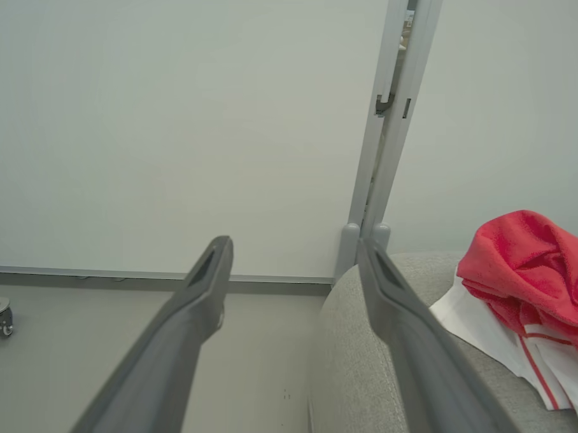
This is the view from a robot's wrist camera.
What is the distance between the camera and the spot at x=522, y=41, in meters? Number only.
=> 0.529
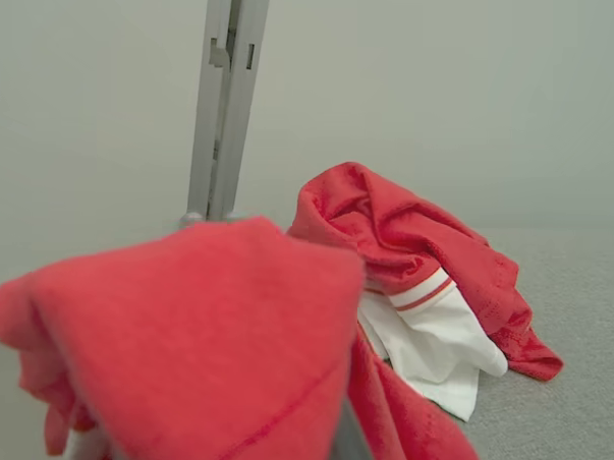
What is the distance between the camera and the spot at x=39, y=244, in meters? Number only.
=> 0.712
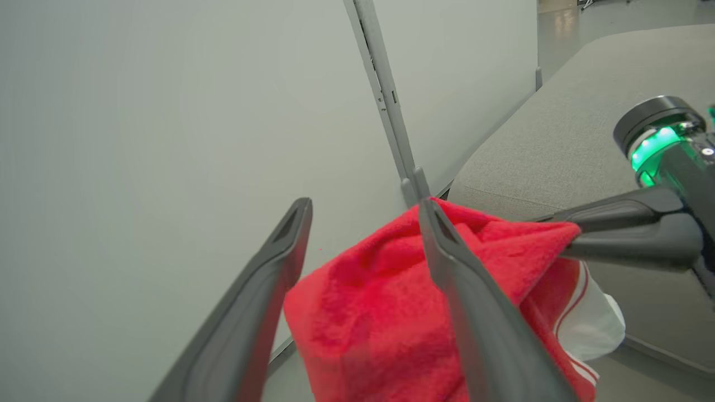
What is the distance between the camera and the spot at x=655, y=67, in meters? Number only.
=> 0.659
